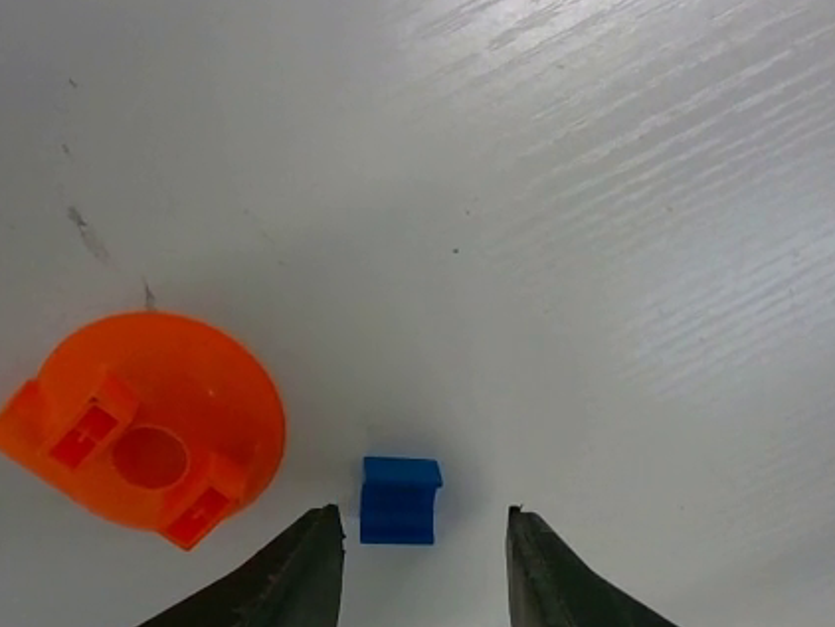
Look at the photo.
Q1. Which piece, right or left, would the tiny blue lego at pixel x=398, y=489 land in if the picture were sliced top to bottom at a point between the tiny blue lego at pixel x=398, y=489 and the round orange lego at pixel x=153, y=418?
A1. right

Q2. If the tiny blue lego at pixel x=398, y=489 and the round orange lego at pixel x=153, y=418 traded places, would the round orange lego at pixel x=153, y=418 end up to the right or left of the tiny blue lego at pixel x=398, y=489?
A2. right

